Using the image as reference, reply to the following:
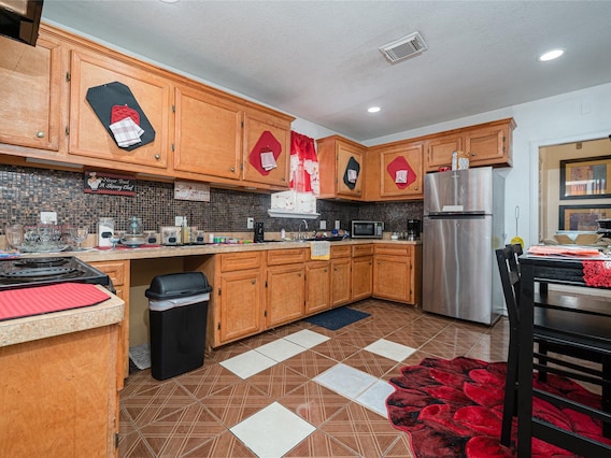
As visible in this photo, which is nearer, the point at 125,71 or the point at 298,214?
the point at 125,71

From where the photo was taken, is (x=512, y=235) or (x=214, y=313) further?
(x=512, y=235)

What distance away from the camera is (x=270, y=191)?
344cm

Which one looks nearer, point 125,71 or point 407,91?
point 125,71

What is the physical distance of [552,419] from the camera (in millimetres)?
1664

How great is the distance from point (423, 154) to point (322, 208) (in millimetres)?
1590

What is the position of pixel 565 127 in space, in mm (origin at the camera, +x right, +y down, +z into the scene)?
(2910, -1141, 3340)

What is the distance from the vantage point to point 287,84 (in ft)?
10.2

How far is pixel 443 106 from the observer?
3689 mm

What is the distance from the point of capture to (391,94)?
3332 mm

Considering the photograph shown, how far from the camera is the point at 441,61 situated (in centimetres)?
269

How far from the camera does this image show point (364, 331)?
2995 millimetres

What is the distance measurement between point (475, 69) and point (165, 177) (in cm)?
306

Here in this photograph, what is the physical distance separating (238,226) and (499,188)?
3.11 meters

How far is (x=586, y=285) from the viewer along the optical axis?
114 centimetres

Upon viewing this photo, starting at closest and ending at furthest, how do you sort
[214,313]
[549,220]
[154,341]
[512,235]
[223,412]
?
[223,412] → [154,341] → [214,313] → [512,235] → [549,220]

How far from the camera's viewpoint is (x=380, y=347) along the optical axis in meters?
2.62

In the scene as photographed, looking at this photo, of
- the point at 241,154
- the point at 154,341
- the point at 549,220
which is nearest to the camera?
the point at 154,341

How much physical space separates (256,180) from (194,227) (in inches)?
30.9

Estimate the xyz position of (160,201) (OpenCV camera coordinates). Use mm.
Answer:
(-1331, -252, 2648)

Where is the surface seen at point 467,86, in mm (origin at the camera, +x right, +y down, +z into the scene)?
(1723, -1521, 3152)

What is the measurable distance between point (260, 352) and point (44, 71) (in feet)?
8.23

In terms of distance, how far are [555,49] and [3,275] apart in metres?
3.87
